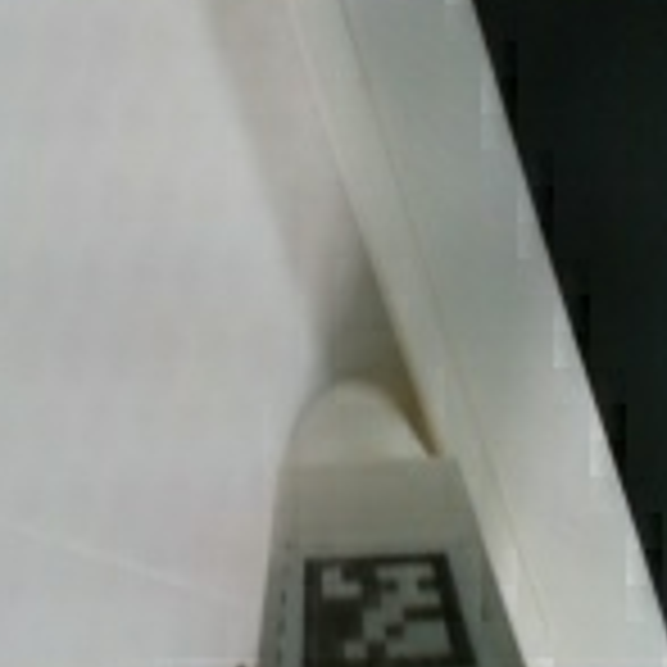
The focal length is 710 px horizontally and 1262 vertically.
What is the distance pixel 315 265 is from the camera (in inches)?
5.96

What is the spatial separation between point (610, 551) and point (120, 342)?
0.327ft

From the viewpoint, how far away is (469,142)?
0.418ft

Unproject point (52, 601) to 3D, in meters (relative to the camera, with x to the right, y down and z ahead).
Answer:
(-0.059, 0.032, 0.151)

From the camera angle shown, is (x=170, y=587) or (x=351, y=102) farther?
(x=170, y=587)

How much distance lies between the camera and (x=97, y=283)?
0.486 ft

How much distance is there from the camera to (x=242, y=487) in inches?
6.01

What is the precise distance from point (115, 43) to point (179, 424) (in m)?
0.045

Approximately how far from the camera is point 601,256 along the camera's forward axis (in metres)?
0.159

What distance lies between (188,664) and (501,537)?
2.69 inches

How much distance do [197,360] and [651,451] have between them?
10.2 cm

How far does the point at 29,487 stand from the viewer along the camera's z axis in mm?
149

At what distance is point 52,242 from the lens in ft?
0.483

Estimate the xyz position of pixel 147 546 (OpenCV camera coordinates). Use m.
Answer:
(-0.039, 0.025, 0.152)

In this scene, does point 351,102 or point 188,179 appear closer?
point 351,102

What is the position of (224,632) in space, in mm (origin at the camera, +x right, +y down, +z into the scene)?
(-23, 36, 154)

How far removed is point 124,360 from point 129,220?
0.016 m

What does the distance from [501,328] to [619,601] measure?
0.123ft

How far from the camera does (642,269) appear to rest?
160 mm

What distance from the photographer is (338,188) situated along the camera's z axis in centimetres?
15.1

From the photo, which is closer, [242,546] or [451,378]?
[451,378]
